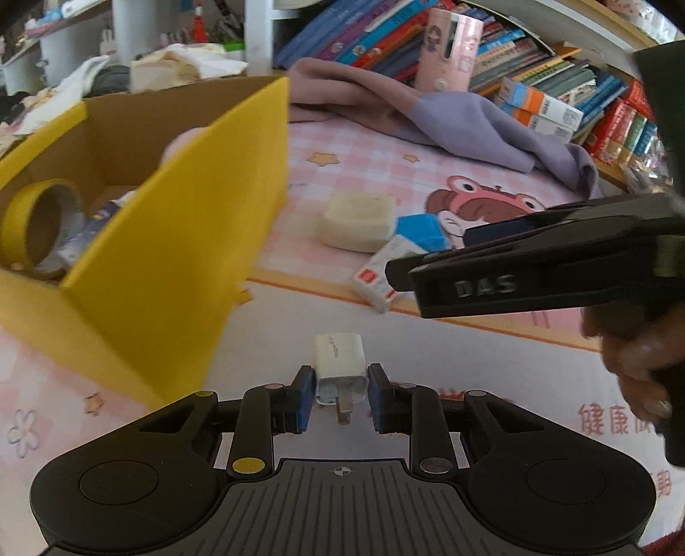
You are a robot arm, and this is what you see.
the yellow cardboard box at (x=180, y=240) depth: 124mm.
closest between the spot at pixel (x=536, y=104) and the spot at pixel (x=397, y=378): The spot at pixel (x=397, y=378).
